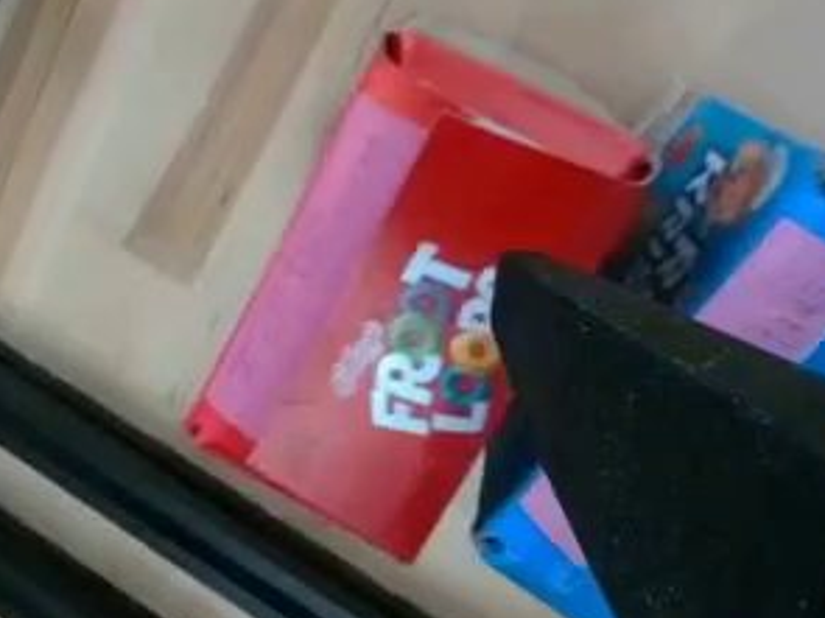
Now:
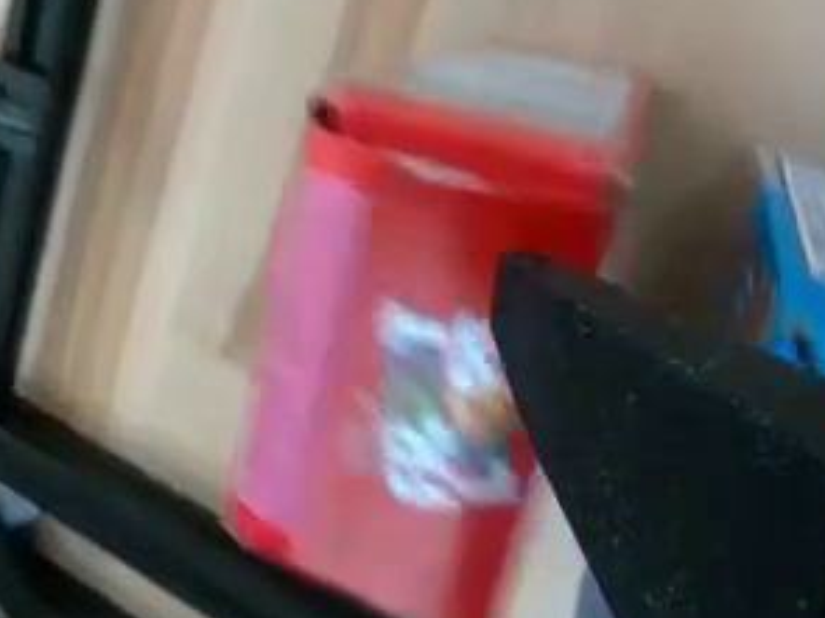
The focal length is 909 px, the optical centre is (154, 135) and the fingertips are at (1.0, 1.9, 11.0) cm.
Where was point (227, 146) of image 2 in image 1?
[163, 34]
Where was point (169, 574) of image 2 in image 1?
[64, 471]
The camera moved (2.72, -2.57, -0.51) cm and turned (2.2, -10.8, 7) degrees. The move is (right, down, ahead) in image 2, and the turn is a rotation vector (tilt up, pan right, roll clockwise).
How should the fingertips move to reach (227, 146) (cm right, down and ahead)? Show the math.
Match in image 1: (163, 34)
Lens distortion: small
Without the rotation = (163, 34) rotated by (-2.2, 10.8, -7) degrees = (325, 57)
Disparity in x = 325 - 227 = 98 px
Pixels from centre = 325 - 154 = 171 px
Depth = (focal length * move right - pixels from centre * move ahead) / disparity = (909 * 2.72 - 171 * (-0.51)) / 98 = (2472.48 - (-87.21)) / 98 = 2559.69 / 98 = 26.1 cm
Right of the camera = (x - centre x) * depth / focal length = (227 - 154) * 26.1 / 909 = 2.1 cm
Down from the camera = (y - centre y) * depth / focal length = (146 - 135) * 26.1 / 909 = 0.3 cm
From the fingertips = (right, down, depth) - fingertips = (2.1, 0.3, 26.1) - (1.0, 1.9, 11.0) = (1.1, -1.6, 15.1) cm
Would closing now pinch that exact spot? no
